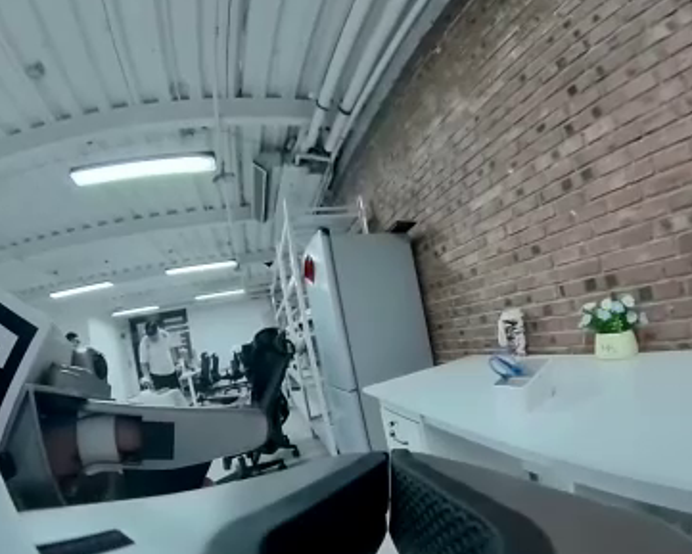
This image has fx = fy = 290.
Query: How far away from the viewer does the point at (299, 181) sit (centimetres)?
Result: 286.7 cm
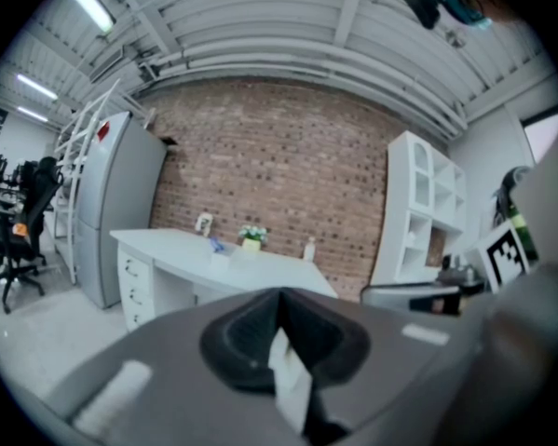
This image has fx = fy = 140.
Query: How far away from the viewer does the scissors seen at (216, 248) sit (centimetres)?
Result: 59.5 cm
